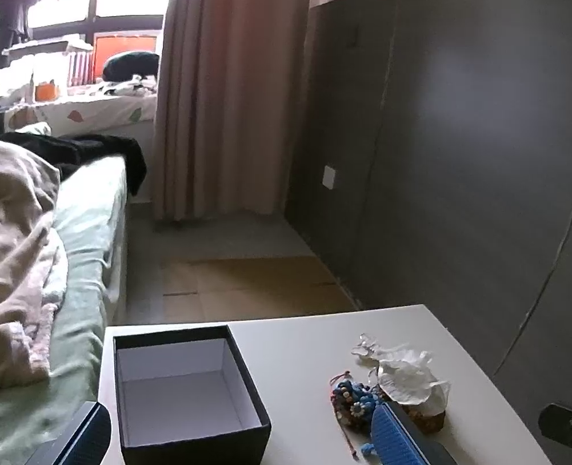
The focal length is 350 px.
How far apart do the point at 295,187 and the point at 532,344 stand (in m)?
1.38

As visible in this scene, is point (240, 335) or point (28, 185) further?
point (28, 185)

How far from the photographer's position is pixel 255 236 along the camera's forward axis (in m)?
1.69

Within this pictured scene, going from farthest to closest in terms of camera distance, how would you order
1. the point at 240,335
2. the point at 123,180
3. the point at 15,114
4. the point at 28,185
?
1. the point at 15,114
2. the point at 123,180
3. the point at 28,185
4. the point at 240,335

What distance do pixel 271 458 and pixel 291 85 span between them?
63.58 inches

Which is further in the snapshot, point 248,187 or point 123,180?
point 248,187

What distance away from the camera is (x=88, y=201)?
2.368 feet

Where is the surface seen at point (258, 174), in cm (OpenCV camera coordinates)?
(-13.3, -28.8, 173.2)

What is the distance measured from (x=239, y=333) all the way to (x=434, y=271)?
718 millimetres

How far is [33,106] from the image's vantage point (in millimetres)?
1290

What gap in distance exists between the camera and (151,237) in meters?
1.54

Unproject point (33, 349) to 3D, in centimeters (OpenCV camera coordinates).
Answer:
(-26.6, 11.2, 28.6)

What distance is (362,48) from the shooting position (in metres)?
1.21

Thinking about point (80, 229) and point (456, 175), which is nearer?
point (80, 229)

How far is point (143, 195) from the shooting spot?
161.2 cm

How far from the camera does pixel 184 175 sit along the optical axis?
156.9 centimetres

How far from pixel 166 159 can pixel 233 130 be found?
0.34m

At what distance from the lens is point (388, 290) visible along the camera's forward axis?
1112 mm

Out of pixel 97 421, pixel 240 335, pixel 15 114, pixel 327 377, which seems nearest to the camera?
pixel 97 421

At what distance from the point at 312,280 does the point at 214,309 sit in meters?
0.45

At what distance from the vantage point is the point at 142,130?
1.54m

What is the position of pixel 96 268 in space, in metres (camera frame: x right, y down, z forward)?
(-0.294, 0.047, 0.490)

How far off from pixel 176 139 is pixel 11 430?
1.45 m
